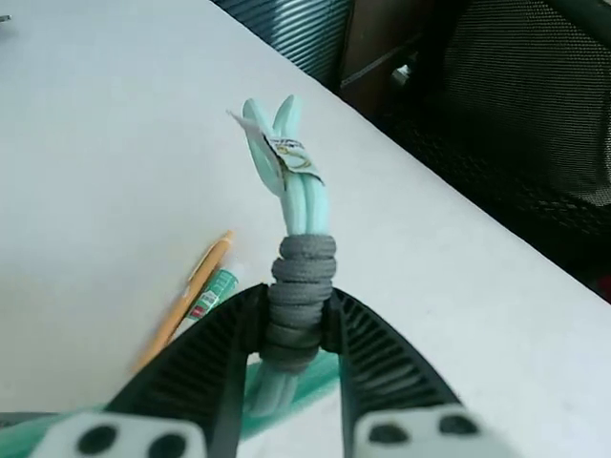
more remote of the spot at pixel (89, 355) and the spot at pixel (229, 153): spot at pixel (229, 153)
distance the spot at pixel (431, 124) to the spot at pixel (403, 390) (inches): 26.6
the spot at pixel (431, 124) distance to camera (inches): 27.9
the spot at pixel (360, 176) camera depth (inches): 18.1
Distance (the spot at pixel (89, 355), the spot at pixel (229, 153)) (inches): 8.8
nearer the camera, the spot at pixel (403, 390) or the spot at pixel (188, 99): spot at pixel (403, 390)
